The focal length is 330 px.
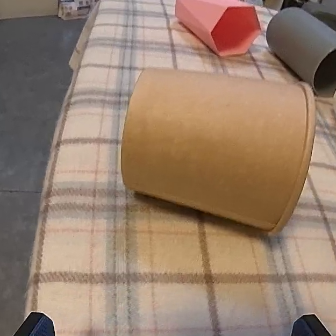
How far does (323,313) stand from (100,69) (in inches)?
10.65

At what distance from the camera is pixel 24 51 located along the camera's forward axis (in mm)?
1343

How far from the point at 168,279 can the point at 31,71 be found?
128.1 centimetres

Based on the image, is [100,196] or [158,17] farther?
[158,17]

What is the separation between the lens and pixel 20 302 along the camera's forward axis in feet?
2.021

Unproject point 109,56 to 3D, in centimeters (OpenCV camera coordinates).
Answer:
(-5.8, -11.5, 32.0)

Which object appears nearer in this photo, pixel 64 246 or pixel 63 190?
pixel 64 246

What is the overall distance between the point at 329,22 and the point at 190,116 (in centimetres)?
103.1

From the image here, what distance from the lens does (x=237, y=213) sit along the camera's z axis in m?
0.167

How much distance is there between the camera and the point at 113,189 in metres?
0.205

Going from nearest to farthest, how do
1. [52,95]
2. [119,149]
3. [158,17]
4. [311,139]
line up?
[311,139], [119,149], [158,17], [52,95]

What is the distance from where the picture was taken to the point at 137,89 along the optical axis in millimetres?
161

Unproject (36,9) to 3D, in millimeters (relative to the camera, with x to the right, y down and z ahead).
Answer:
(-727, -928, 1615)

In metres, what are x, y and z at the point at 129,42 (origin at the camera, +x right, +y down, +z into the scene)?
(-0.041, -0.140, 0.346)

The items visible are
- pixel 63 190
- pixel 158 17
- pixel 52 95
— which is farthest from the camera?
pixel 52 95

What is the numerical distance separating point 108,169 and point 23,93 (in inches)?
42.06

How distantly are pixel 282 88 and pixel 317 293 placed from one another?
0.393 ft

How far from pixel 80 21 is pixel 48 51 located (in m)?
0.373

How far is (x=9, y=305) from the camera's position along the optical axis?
605 millimetres

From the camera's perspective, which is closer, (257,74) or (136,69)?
(136,69)

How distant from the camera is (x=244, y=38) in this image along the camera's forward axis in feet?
1.154

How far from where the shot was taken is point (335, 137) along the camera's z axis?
288 millimetres

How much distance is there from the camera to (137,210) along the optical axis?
0.645ft
